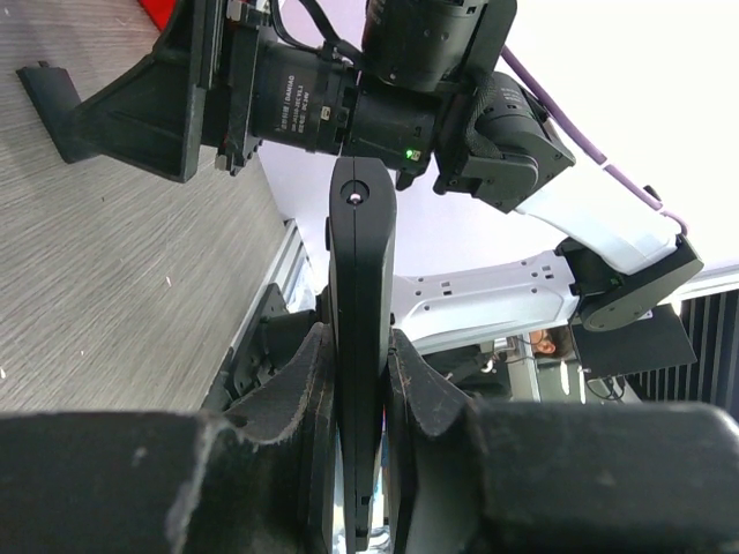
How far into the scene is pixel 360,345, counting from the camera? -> ~96 millimetres
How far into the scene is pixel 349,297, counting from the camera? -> ~90 millimetres
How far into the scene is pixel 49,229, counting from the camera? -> ~256 millimetres
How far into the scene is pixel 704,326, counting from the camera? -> ~3346 millimetres
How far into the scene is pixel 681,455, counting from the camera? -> ~33 millimetres
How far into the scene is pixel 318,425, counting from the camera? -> ~72 millimetres
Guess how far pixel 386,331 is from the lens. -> ~100 millimetres
